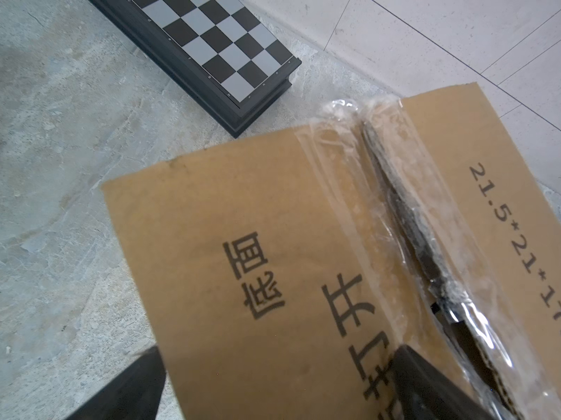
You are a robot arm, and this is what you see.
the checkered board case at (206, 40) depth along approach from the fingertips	26.9 cm.
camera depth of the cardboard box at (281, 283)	7.9 cm.
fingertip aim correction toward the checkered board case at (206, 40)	Left by 7.9 cm, up by 14.5 cm.
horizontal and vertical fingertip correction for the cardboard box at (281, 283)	Right by 0.2 cm, up by 3.5 cm.
